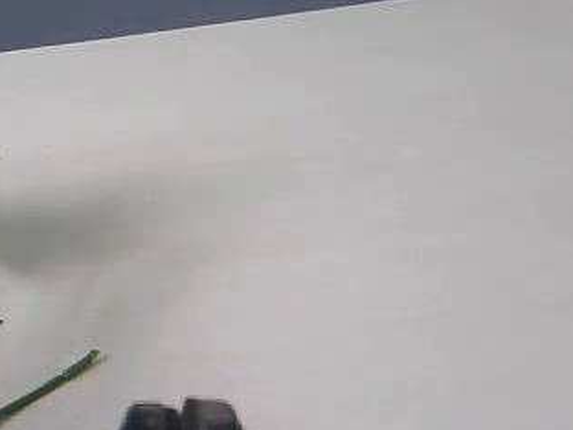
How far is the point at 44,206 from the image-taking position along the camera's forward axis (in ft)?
1.585

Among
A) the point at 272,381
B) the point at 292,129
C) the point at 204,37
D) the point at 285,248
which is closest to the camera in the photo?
the point at 272,381

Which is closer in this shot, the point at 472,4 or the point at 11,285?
the point at 11,285

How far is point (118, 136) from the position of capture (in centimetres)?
54.1

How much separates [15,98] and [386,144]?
0.252 m

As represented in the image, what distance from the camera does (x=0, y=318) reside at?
40.7 centimetres

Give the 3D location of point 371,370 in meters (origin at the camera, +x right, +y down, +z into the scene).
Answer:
(0.034, 0.062, 0.369)

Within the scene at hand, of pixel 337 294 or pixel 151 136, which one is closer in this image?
pixel 337 294

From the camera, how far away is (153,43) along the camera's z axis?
2.122 feet

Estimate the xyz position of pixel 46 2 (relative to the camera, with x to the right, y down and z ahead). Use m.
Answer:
(-0.245, -0.218, 0.913)

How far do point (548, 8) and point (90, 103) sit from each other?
320 millimetres

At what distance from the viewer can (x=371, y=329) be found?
388 mm

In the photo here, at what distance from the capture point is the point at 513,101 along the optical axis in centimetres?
54.4

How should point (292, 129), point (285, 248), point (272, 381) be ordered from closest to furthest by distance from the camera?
1. point (272, 381)
2. point (285, 248)
3. point (292, 129)

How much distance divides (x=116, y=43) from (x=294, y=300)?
32.1 centimetres

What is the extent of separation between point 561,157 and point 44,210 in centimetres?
27.4

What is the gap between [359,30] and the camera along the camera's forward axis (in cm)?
64.1

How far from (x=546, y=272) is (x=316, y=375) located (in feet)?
0.390

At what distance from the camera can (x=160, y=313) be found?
1.328 ft

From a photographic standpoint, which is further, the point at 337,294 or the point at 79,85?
the point at 79,85

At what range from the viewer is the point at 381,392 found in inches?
14.13

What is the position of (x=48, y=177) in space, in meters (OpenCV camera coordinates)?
(-0.136, -0.022, 0.508)

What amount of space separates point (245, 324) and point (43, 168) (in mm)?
188
